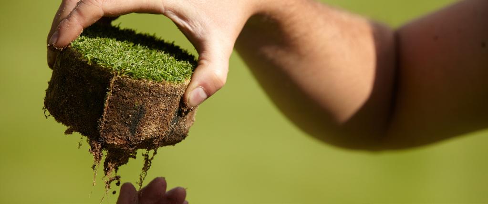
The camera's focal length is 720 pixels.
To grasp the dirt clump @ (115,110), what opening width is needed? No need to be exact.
10 cm.

